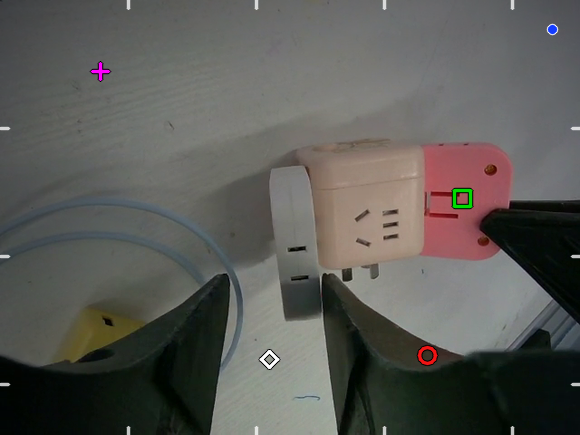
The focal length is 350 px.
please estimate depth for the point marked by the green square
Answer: 192 mm
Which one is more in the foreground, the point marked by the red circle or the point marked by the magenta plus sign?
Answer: the point marked by the red circle
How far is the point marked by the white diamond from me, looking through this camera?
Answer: 224 mm
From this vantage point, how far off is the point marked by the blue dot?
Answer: 348 mm
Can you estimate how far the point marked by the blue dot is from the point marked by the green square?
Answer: 288 mm
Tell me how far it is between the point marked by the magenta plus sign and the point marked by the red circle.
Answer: 168 mm
